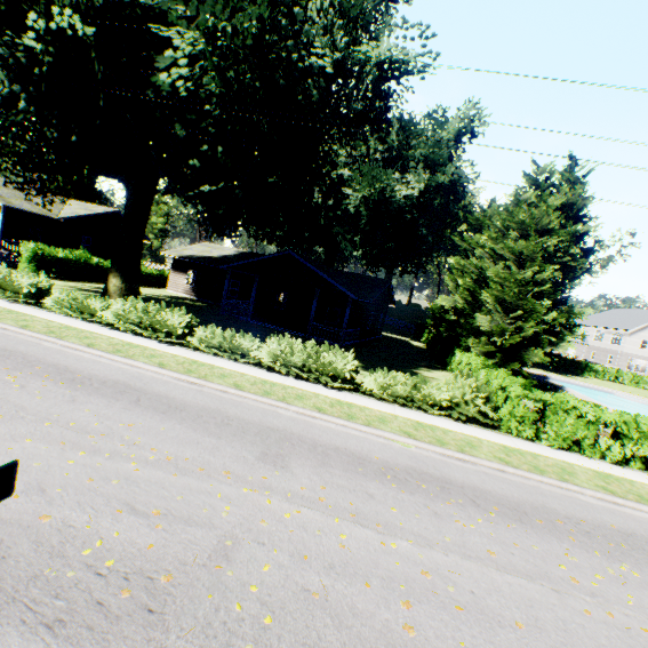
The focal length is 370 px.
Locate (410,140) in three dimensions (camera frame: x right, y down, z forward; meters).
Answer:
(10.04, -21.35, 42.11)

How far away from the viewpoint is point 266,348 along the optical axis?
14.8m

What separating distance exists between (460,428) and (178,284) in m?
31.1

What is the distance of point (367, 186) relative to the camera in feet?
110

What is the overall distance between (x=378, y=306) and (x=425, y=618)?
3068cm

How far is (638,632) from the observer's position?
512cm

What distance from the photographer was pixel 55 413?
24.3 feet

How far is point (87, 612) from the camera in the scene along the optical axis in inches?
145

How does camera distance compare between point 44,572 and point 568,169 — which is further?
point 568,169

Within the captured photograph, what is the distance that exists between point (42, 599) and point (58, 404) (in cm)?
514

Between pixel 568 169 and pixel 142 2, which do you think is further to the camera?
pixel 568 169

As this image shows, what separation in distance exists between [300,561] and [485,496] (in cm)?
503

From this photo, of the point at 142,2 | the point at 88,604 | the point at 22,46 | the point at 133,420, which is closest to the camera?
the point at 88,604

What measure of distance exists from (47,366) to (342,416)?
27.0 feet

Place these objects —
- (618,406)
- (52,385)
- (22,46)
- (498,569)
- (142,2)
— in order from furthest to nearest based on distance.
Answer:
(618,406) → (142,2) → (22,46) → (52,385) → (498,569)

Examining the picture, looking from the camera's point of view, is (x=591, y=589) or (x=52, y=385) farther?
(x=52, y=385)

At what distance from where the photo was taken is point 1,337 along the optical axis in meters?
11.3

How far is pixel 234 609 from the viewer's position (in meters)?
4.06

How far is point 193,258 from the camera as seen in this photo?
34.2 m

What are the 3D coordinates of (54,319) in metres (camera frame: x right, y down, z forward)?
(-10.82, -0.20, 14.58)

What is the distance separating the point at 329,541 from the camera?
5.51 metres

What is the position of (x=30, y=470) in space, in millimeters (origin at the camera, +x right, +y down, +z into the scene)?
(-4425, 2197, 5506)

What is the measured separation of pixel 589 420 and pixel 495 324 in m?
11.1
